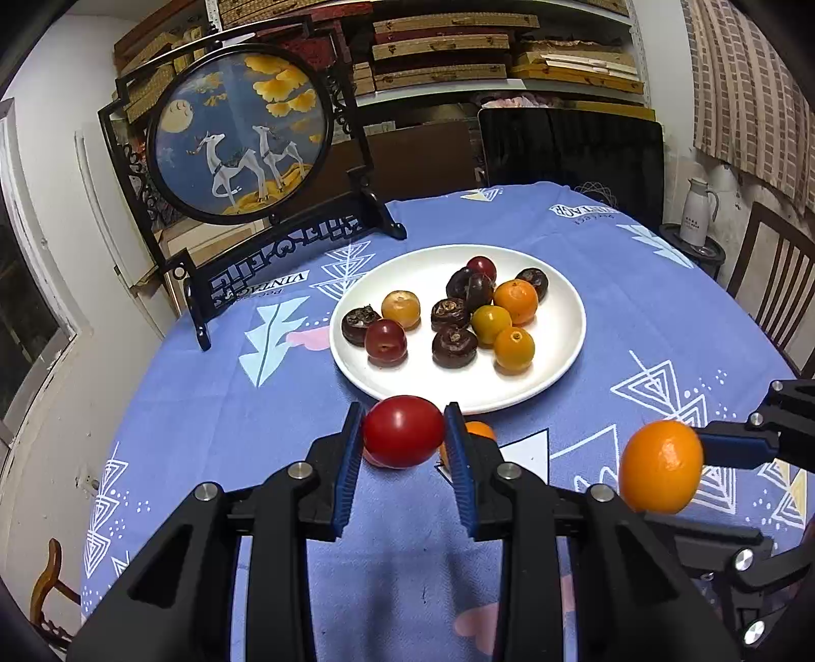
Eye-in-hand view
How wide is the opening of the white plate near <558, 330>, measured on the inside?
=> 245 millimeters
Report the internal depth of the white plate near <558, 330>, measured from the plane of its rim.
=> 29 millimeters
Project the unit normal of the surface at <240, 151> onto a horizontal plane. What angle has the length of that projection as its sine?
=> 88°
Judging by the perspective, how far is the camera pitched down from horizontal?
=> 40°
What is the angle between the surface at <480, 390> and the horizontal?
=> 1°
